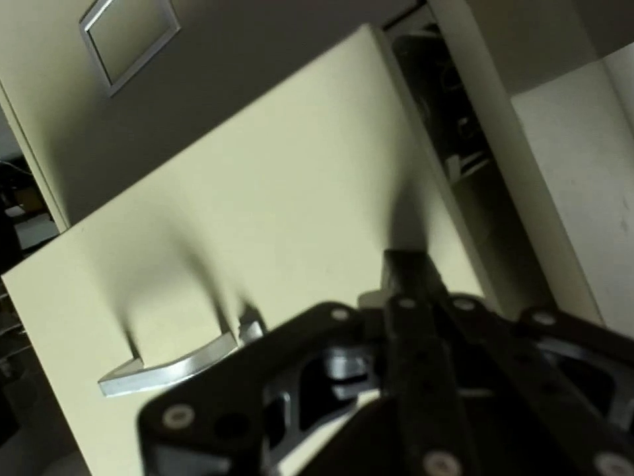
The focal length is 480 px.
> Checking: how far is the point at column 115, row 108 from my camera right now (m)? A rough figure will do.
The depth is 0.34 metres.
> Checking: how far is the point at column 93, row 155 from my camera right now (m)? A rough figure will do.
The depth is 0.37 metres.
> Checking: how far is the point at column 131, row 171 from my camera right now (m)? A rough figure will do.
The depth is 0.34 metres.
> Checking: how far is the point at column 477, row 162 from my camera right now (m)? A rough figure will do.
The depth is 0.21 metres.
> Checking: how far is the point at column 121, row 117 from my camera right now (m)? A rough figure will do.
The depth is 0.34 metres.
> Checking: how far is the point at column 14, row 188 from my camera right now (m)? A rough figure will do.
The depth is 2.94 metres.
